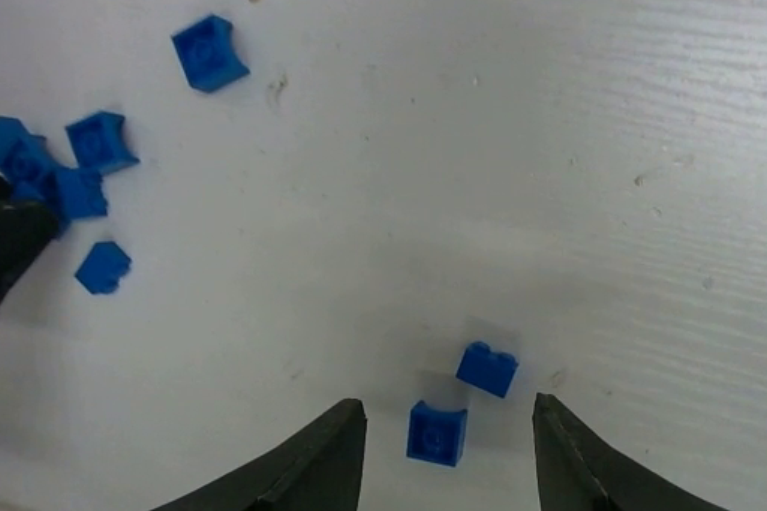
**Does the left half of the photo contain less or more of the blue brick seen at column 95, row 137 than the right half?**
more

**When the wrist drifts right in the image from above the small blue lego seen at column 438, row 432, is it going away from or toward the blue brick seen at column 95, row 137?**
away from

